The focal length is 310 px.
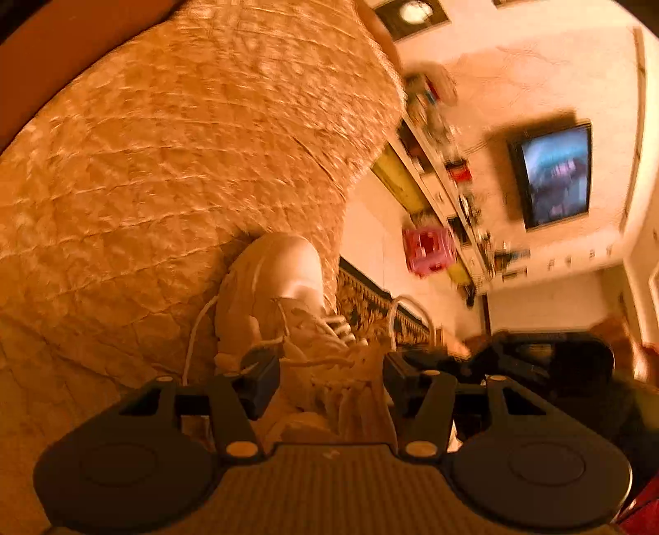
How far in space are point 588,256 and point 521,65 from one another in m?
2.57

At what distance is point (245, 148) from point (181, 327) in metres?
0.26

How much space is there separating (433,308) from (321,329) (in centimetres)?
206.0

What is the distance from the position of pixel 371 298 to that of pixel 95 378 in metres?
1.29

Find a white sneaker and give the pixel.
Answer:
(272, 296)

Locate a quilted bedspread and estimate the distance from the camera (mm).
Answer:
[143,185], 252 mm

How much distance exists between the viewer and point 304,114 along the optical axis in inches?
20.06

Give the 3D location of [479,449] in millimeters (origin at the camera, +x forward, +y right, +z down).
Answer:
(57, 33, 37)

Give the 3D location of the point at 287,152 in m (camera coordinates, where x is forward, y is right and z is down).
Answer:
(0.459, -0.076, -0.217)

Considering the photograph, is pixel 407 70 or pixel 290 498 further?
pixel 407 70

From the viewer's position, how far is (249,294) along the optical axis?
0.961ft

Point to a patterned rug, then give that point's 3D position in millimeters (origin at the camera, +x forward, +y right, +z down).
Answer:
[362,300], at (1350, 122, 62)

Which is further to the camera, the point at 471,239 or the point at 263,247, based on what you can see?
the point at 471,239

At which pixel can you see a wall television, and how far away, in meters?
(557, 177), 1.789 meters

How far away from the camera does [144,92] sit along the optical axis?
255 millimetres

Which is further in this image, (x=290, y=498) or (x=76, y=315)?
(x=76, y=315)

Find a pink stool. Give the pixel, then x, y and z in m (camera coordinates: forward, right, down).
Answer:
(429,250), at (1.929, 0.620, -0.234)

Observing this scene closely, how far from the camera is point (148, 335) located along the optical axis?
0.773 ft

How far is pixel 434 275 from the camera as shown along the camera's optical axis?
2.39m

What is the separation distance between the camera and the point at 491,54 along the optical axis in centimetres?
120.9

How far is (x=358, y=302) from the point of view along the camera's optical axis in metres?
1.32

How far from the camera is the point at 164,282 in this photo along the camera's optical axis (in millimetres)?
260
